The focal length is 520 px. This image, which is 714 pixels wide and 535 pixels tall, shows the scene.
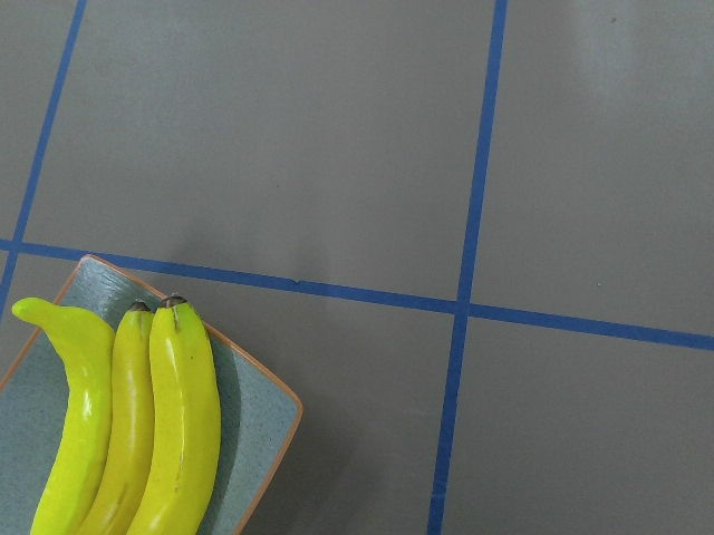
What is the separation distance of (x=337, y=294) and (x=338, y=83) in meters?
0.185

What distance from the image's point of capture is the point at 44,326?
0.336 metres

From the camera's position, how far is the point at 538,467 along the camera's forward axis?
37.0 centimetres

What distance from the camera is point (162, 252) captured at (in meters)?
0.450

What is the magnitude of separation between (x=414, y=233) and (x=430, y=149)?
0.071 meters

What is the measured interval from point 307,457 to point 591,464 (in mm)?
207

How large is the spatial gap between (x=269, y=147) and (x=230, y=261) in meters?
0.104

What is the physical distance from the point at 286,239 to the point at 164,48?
0.737 ft

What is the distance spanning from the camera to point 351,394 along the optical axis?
401 mm

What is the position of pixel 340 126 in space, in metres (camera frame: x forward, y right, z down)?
(0.441, -0.014, -0.122)

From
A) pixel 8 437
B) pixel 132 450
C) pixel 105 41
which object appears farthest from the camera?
pixel 105 41

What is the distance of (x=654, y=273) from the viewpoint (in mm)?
378

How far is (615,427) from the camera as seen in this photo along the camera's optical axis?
0.366 metres

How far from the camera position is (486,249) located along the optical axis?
1.320 ft

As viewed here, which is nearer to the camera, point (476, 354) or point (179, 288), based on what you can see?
point (476, 354)

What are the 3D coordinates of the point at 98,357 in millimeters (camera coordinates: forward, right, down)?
(356, -178, 60)

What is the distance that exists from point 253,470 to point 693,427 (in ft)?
0.997

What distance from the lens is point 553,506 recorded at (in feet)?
1.194

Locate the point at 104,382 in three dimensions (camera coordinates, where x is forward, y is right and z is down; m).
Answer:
(0.357, -0.174, 0.078)

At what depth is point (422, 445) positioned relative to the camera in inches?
15.20

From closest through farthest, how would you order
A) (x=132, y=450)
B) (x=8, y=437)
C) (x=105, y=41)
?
(x=132, y=450) < (x=8, y=437) < (x=105, y=41)

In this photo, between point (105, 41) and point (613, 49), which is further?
point (105, 41)

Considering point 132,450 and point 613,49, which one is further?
point 613,49
